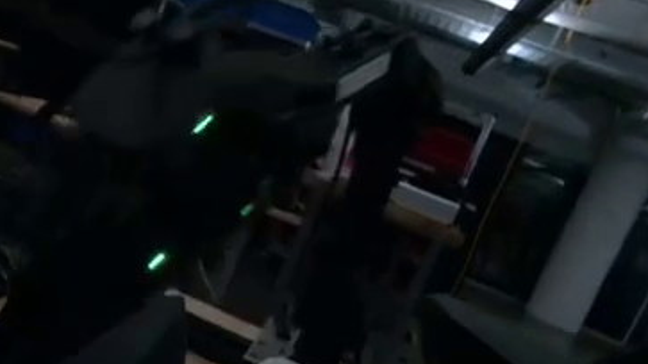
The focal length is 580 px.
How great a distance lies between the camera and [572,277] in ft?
15.253

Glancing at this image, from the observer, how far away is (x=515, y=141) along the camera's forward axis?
461.7cm

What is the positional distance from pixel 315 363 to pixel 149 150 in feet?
1.706

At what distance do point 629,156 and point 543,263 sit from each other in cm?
100.2

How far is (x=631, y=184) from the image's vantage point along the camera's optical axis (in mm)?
4608

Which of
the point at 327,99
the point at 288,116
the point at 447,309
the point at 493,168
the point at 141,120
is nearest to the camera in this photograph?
the point at 447,309

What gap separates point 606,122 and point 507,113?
723 millimetres

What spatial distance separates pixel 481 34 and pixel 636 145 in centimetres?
143.1

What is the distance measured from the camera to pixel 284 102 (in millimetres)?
348

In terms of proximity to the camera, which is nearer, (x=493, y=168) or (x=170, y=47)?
(x=170, y=47)

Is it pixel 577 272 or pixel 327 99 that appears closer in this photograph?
pixel 327 99

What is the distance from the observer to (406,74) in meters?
0.534

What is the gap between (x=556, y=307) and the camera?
466.3 cm

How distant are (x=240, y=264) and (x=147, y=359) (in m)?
3.216

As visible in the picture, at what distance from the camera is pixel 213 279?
3189 millimetres

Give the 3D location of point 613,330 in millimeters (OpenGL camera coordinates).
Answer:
(2228, -1167, -4694)

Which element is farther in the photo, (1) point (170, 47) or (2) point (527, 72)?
(2) point (527, 72)

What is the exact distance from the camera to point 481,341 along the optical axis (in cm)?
8.6

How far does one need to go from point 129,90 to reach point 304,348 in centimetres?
51.4

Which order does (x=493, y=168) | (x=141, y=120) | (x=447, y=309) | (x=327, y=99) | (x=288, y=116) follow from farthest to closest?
(x=493, y=168)
(x=327, y=99)
(x=288, y=116)
(x=141, y=120)
(x=447, y=309)

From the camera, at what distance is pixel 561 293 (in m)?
4.656

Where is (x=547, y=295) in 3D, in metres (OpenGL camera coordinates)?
(1.712, -0.888, -4.657)

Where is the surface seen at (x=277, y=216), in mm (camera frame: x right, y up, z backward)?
(-229, -169, -2769)
